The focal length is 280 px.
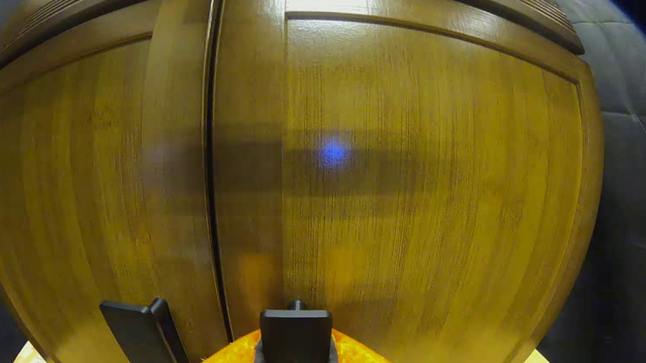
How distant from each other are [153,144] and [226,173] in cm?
4.0

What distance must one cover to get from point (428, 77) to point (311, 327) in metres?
0.14

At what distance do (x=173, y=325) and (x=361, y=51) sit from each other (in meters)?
0.20

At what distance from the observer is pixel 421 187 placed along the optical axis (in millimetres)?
135

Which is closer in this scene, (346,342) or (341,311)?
(346,342)

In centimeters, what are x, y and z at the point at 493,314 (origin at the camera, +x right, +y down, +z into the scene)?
(13.7, 11.0, 16.0)

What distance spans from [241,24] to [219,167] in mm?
80

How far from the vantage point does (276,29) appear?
4.30 inches

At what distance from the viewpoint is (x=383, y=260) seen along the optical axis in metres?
0.14

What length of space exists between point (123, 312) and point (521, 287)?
26.9 centimetres

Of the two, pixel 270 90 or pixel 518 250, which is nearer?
pixel 270 90

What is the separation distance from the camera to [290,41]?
115 millimetres

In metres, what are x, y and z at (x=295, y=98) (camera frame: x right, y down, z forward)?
(-0.012, -0.043, 0.120)

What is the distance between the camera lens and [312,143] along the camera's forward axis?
0.12 metres

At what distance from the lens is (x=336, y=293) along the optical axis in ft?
0.45

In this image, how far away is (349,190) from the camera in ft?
0.43

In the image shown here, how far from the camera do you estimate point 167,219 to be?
117 mm

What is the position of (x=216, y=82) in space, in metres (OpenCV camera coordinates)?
(-0.046, -0.052, 0.110)

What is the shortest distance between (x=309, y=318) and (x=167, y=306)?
0.294ft

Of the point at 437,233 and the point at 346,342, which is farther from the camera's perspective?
the point at 437,233

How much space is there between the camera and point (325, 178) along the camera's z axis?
12.8cm
